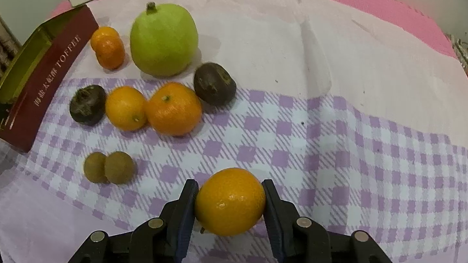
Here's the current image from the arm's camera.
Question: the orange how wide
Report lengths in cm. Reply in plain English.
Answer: 3.7 cm wide.

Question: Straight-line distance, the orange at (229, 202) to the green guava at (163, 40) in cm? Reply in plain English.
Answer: Estimated: 12.8 cm.

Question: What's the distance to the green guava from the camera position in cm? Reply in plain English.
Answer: 13.9 cm from the camera.

